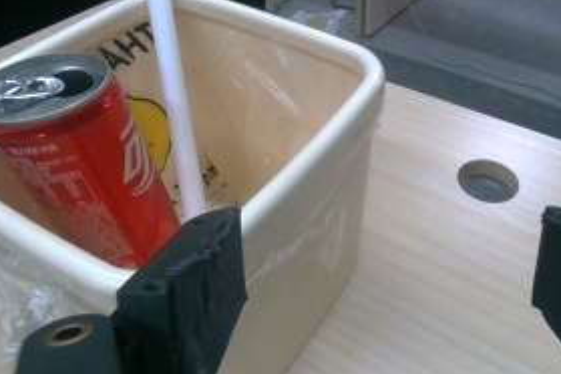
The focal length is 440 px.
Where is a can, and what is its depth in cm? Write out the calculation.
Location: (49, 105)
Edge pixels: (34, 193), (131, 118)
Apparent span = √((131 − 34)² + (193 − 118)²) = 123 px
Real span ≈ 5.2 cm
Depth = focal length × real span / apparent span = 440 × 5.2 / 123 = 18.6 cm
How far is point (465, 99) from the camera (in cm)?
153.8
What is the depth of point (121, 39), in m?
0.242
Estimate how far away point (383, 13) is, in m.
1.837
